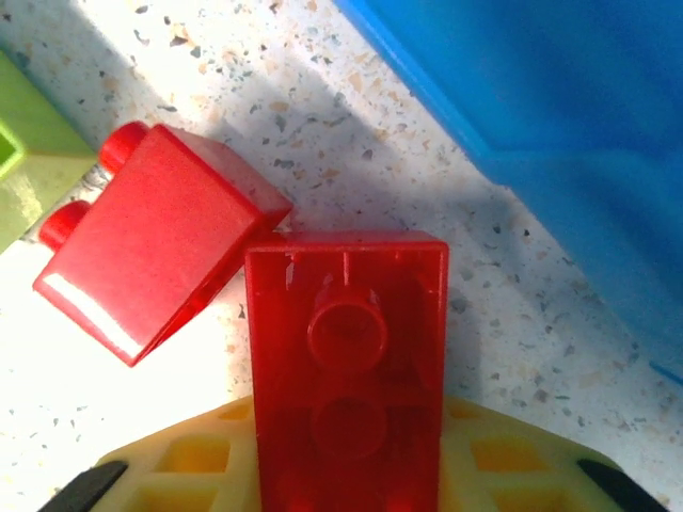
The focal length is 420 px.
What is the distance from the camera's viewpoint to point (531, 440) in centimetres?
6.8

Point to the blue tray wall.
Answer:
(554, 116)

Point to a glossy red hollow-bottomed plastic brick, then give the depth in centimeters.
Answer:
(347, 373), 6.7 centimeters

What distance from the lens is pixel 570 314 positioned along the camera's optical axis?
0.091 m

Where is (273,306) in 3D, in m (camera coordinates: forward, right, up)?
(0.066, -0.011, -0.007)

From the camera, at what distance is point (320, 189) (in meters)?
0.088

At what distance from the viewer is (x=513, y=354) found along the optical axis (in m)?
0.093

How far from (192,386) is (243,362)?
0.014m

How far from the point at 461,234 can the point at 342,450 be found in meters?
0.049

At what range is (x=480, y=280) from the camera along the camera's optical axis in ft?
0.296

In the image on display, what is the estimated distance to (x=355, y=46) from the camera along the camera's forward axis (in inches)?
3.25

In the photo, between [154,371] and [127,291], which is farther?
[154,371]

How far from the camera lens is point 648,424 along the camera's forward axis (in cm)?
9.5

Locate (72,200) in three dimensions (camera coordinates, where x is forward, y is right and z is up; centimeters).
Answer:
(8.9, -5.8, 1.3)

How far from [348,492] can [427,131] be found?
69 mm

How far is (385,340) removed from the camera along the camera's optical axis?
0.211 ft

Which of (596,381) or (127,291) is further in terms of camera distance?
(596,381)

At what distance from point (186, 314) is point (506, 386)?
71 millimetres
